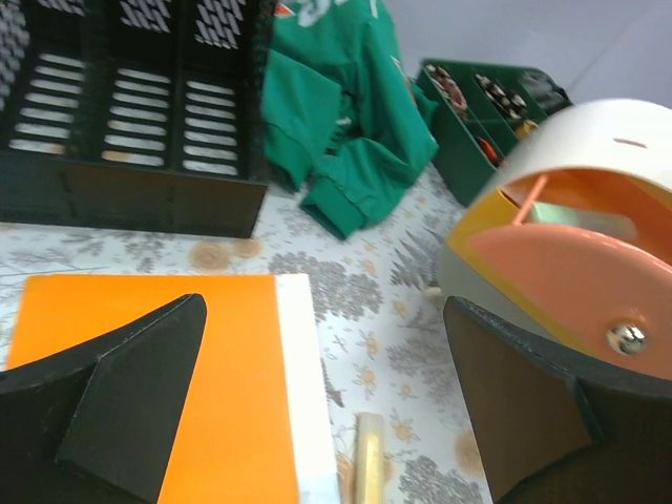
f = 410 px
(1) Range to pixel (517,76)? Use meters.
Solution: 0.723 meters
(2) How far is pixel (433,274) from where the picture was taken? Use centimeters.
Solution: 50.7 centimeters
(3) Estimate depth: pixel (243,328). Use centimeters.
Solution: 37.9 centimeters
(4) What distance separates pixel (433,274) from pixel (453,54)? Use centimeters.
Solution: 46.3 centimeters
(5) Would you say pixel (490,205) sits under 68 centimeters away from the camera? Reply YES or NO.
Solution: YES
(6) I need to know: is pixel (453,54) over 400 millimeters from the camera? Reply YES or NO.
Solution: YES
